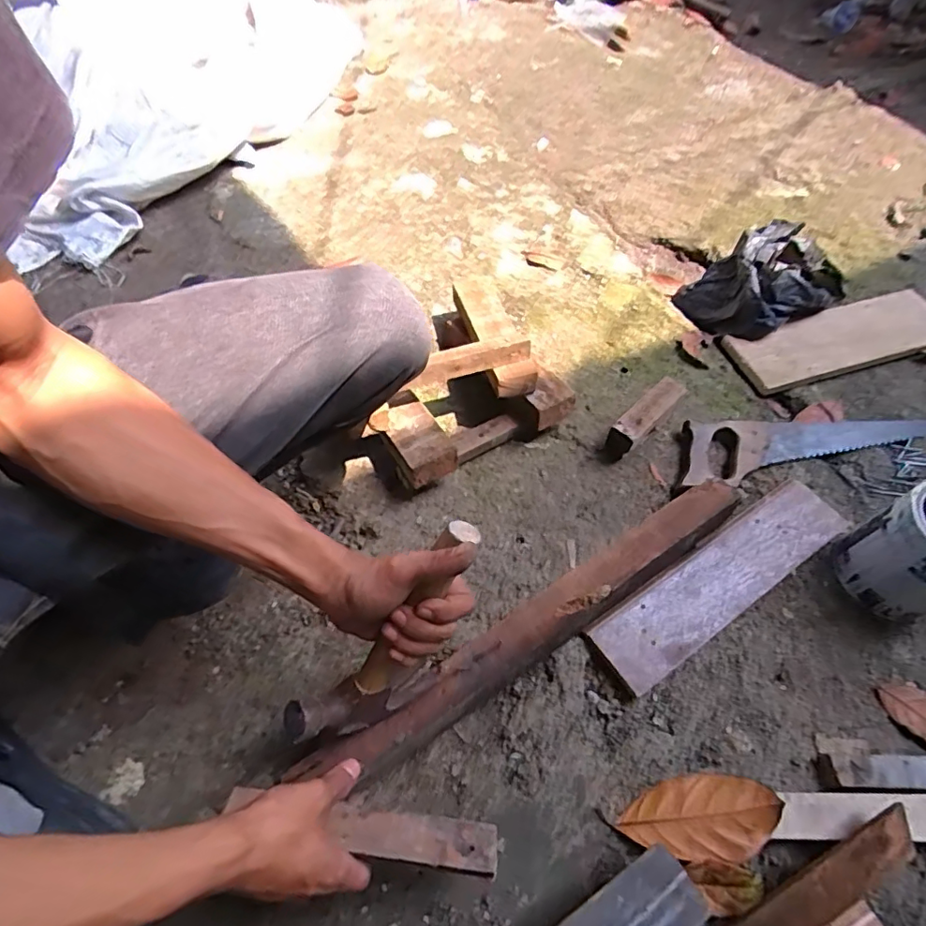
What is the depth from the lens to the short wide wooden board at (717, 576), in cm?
62.1
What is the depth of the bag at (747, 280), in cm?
85.4
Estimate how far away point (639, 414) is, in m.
0.686
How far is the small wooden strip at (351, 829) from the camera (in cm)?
41.4
